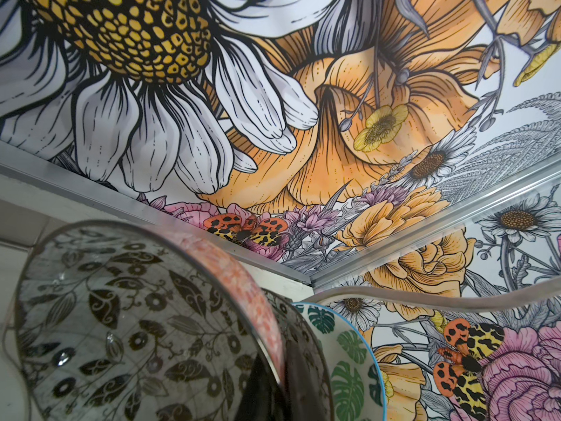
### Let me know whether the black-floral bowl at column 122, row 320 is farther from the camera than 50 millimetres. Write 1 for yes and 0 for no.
1

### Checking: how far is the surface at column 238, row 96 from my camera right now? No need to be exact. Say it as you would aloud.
two hundred eleven millimetres

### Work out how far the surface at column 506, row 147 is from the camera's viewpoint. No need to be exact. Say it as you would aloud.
three hundred ninety-five millimetres

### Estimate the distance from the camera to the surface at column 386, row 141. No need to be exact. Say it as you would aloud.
three hundred seven millimetres

